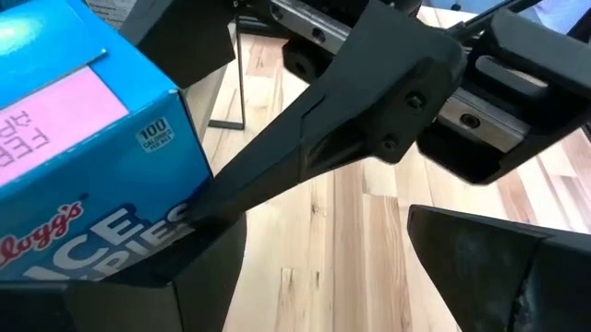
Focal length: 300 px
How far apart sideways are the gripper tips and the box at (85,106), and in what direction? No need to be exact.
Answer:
left 49 millimeters
